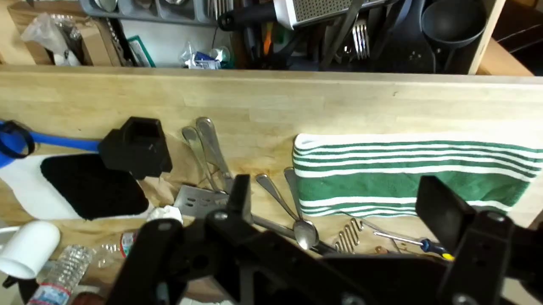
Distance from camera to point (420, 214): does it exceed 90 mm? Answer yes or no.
yes

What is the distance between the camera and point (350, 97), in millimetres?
about 406 mm

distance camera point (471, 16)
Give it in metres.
about 0.426 m

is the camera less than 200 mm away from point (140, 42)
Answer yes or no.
no

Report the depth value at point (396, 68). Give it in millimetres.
about 483 mm

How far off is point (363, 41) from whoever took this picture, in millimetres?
about 495 mm

